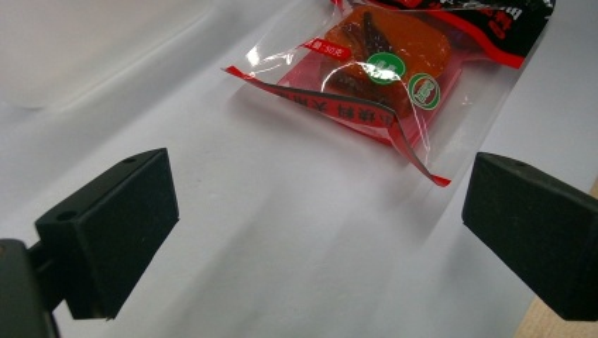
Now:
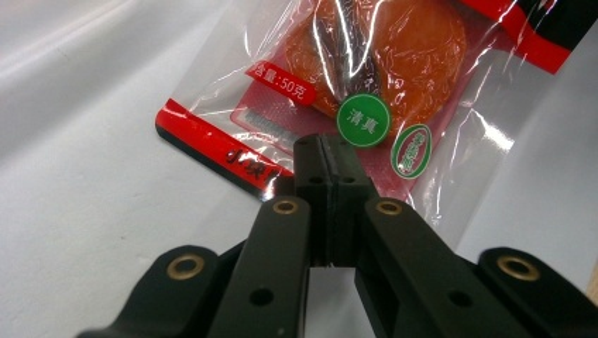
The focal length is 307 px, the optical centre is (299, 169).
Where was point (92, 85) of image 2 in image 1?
[176, 78]
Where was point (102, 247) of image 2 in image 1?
[186, 185]
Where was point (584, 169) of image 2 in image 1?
[578, 131]
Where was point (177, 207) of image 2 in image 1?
[237, 159]
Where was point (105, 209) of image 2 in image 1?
[187, 160]
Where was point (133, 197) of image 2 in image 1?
[206, 153]
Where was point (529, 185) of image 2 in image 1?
[524, 144]
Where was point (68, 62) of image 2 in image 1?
[160, 64]
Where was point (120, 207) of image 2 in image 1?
[197, 159]
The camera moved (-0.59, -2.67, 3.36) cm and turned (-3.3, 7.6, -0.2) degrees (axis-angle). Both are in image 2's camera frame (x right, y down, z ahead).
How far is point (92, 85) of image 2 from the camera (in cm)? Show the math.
Match in image 1: (176, 78)
Lens distortion: small
Corrected for the turn = (176, 78) rotated by (3.3, -7.6, 0.2) degrees = (123, 51)
Shift in y = 51 − 85 = -34 px
Pixels from centre = 51 − 169 = -118 px
Depth = (focal length × move down − pixels from centre × move ahead) ÷ shift = (307 × (-2.67) − (-118) × 3.36) ÷ (-34) = (-819.69 − (-396.48)) ÷ (-34) = -423.21 ÷ (-34) = 12.4 cm
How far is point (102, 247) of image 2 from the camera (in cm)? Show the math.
Match in image 1: (186, 185)
Lens distortion: small
Corrected for the turn = (186, 185) rotated by (3.3, -7.6, 0.2) degrees = (137, 167)
Shift in y = 167 − 247 = -80 px
Pixels from centre = 167 − 169 = -2 px
Depth = (focal length × move down − pixels from centre × move ahead) ÷ shift = (307 × (-2.67) − (-2) × 3.36) ÷ (-80) = (-819.69 − (-6.72)) ÷ (-80) = -812.97 ÷ (-80) = 10.2 cm
